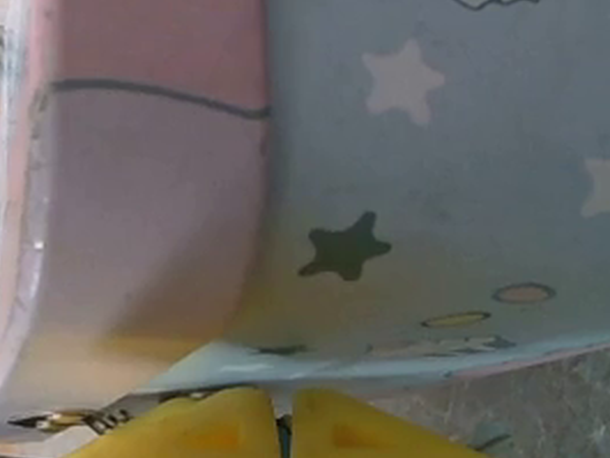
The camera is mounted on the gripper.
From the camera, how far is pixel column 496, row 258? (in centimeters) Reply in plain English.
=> Measured from the camera, pixel column 496, row 258 is 7.6 cm away.
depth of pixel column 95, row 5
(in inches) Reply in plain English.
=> The range from the camera to pixel column 95, row 5 is 2.5 in.
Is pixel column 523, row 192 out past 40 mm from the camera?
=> Yes
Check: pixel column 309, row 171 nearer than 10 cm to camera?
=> Yes
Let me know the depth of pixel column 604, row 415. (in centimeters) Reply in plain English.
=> From the viewpoint of this photo, pixel column 604, row 415 is 17.7 cm away.
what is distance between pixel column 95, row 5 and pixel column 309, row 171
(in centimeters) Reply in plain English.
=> Between pixel column 95, row 5 and pixel column 309, row 171, the distance is 2.0 cm.
